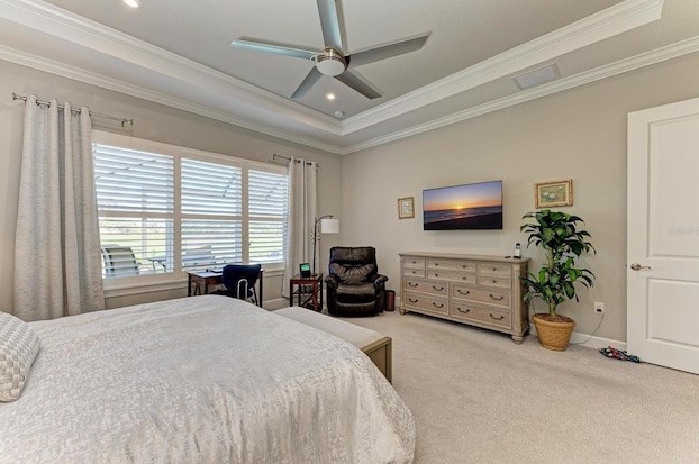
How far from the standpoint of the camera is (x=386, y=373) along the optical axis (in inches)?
80.6

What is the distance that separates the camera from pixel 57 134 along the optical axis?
2731mm

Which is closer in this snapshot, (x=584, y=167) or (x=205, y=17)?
(x=205, y=17)

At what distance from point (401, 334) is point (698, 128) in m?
3.29

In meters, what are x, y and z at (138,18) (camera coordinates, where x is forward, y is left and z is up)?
(2.40, 1.77, 1.79)

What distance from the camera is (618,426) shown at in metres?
1.83

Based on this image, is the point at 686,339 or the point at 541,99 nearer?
the point at 686,339

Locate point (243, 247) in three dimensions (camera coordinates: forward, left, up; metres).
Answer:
(4.20, 1.55, -0.23)

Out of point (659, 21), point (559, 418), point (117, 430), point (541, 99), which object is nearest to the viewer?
point (117, 430)

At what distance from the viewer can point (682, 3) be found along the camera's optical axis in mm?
2128

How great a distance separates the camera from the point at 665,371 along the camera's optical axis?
2501 millimetres

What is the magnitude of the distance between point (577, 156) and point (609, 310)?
1637 millimetres

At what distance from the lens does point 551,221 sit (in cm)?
293

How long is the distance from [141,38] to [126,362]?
2.90m

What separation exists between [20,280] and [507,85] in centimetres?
514

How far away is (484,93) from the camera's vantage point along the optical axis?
11.1 ft

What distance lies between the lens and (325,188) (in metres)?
5.35

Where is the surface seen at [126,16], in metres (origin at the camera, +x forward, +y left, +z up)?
(2.38, 1.85, 1.80)

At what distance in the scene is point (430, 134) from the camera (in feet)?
14.4

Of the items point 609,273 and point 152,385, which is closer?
point 152,385

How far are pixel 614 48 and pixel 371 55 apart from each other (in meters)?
2.28

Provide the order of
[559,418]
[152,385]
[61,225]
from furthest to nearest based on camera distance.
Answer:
[61,225], [559,418], [152,385]

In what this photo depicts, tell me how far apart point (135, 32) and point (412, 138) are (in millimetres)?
3590
